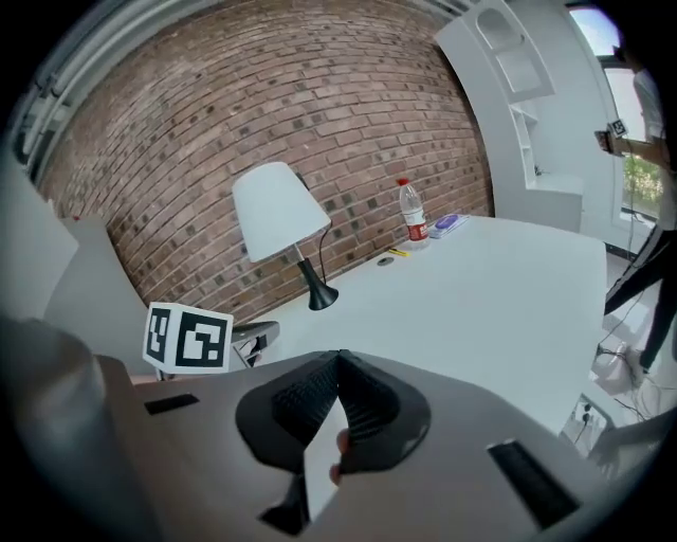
Camera-to-spot at pixel (272, 147) range (cm)? Round it.
=> 48 cm
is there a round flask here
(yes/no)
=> no
Find a lamp. Give the pixel, then the depth in cm.
=> (277, 210), 27 cm
